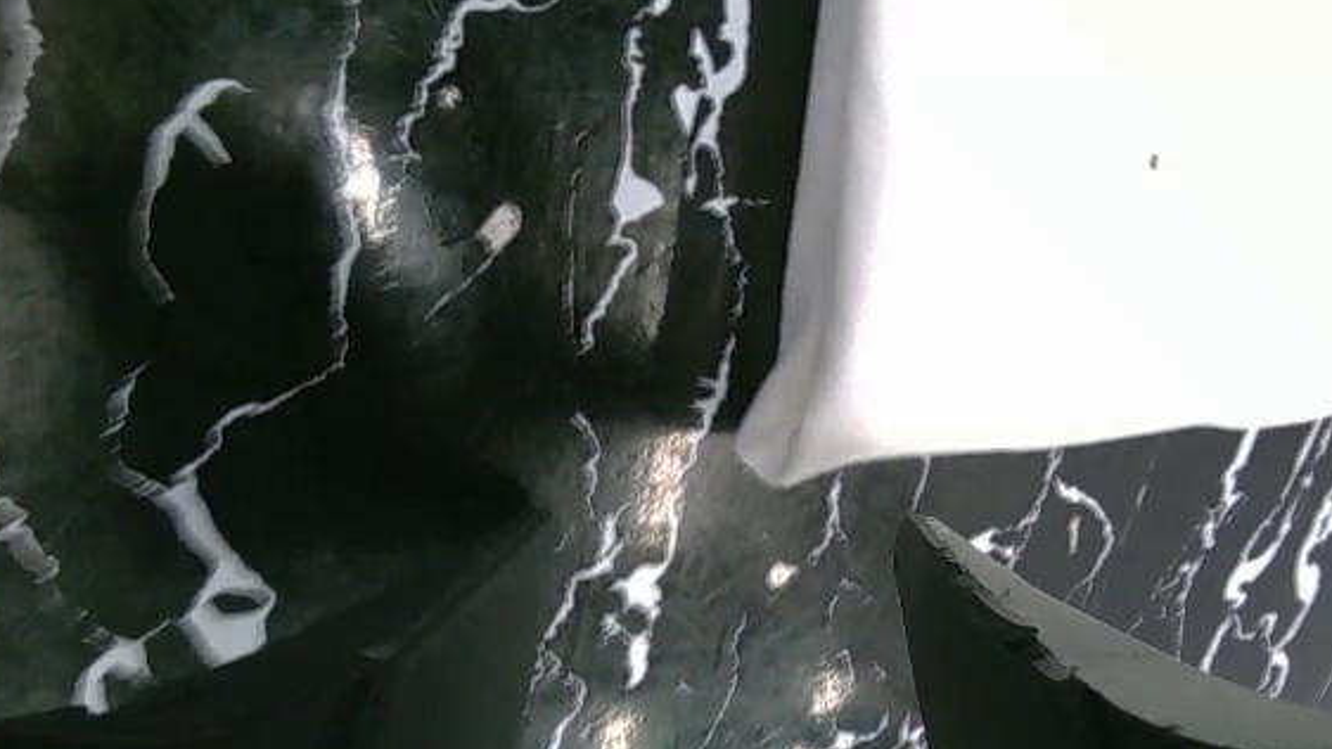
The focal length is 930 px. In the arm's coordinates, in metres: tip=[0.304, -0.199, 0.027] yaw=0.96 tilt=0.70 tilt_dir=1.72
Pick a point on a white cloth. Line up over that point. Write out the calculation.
White cloth: at (1053, 20)
Spot straight below the gripper: (665, 499)
Offset right in the image ≈ 0.056 m
Offset up in the image ≈ 0.078 m
Image right, in the arm's axes = (cos(yaw), sin(yaw)) = (cos(0.96), sin(0.96)) = (0.574, 0.819)
Image up, in the arm's axes = (-sin(yaw), cos(yaw)) = (-0.819, 0.574)
Move = offset right × image right + offset up × image up = 0.056 × (0.574, 0.819) + 0.078 × (-0.819, 0.574) = (-0.032, 0.091) m
New position = tip + move = (0.304, -0.199) + (-0.032, 0.091) = (0.272, -0.108) m
Length of the move = √((-0.032)² + 0.091²) = 0.096 m
Lined up before moving (within 0.02 m)? 0.096 ≥ 0.02, so no
